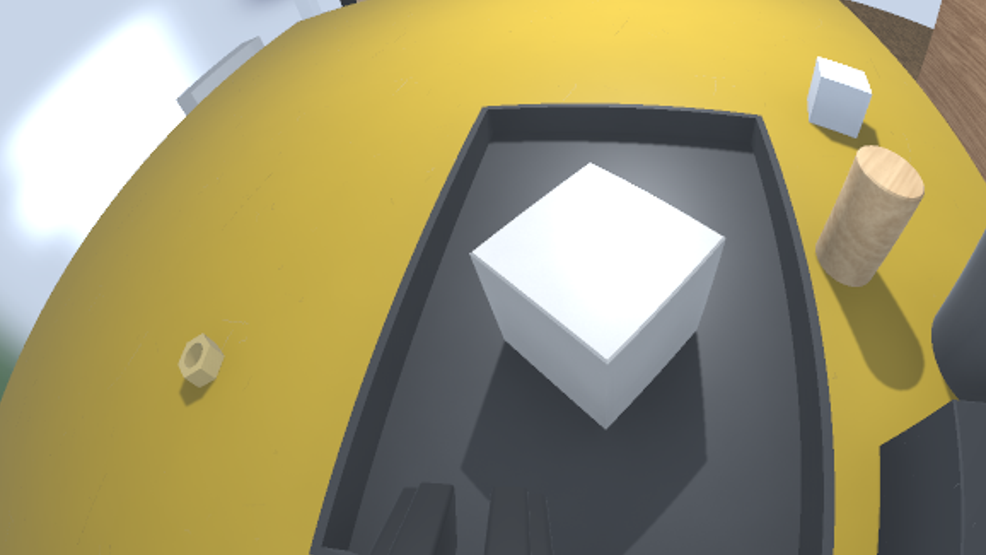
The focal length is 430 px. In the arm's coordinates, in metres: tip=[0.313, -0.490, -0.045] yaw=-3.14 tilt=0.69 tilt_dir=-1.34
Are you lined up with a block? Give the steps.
Block: pixel (599, 287)
Where the gripper would land, going straight down: (510, 531)
Offset right in the image: about 0.034 m
Offset up in the image: about 0.061 m
Image right, in the arm's axes = (cos(yaw), sin(yaw)) = (cos(-3.14), sin(-3.14)) = (-1.000, -0.002)
Image up, in the arm's axes = (-sin(yaw), cos(yaw)) = (0.002, -1.000)
Move = offset right * image right + offset up * image up = 0.034 * (-1.000, -0.002) + 0.061 * (0.002, -1.000) = (-0.034, -0.061) m
New position = tip + move = (0.313, -0.490) + (-0.034, -0.061) = (0.279, -0.551) m
Length of the move = sqrt((-0.034)^2 + (-0.061)^2) = 0.070 m
Lined up (within 0.02 m)? 0.070 >= 0.02, so no
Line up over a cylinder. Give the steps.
Cylinder: pixel (869, 216)
Where the gripper would land, going straight down: (510, 531)
Offset right in the image: about 0.156 m
Offset up in the image: about 0.101 m
Image right, in the arm's axes = (cos(yaw), sin(yaw)) = (cos(-3.14), sin(-3.14)) = (-1.000, -0.002)
Image up, in the arm's axes = (-sin(yaw), cos(yaw)) = (0.002, -1.000)
Move = offset right * image right + offset up * image up = 0.156 * (-1.000, -0.002) + 0.101 * (0.002, -1.000) = (-0.156, -0.101) m
New position = tip + move = (0.313, -0.490) + (-0.156, -0.101) = (0.157, -0.591) m
Length of the move = sqrt((-0.156)^2 + (-0.101)^2) = 0.186 m
Already lined up (within 0.02 m)? 0.186 >= 0.02, so no
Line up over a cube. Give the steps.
Cube: pixel (838, 98)
Where the gripper would land, going straight down: (510, 531)
Offset right in the image: about 0.221 m
Offset up in the image: about 0.233 m
Image right, in the arm's axes = (cos(yaw), sin(yaw)) = (cos(-3.14), sin(-3.14)) = (-1.000, -0.002)
Image up, in the arm's axes = (-sin(yaw), cos(yaw)) = (0.002, -1.000)
Move = offset right * image right + offset up * image up = 0.221 * (-1.000, -0.002) + 0.233 * (0.002, -1.000) = (-0.221, -0.233) m
New position = tip + move = (0.313, -0.490) + (-0.221, -0.233) = (0.092, -0.723) m
Length of the move = sqrt((-0.221)^2 + (-0.233)^2) = 0.321 m
Already lined up (within 0.02 m)? 0.321 >= 0.02, so no
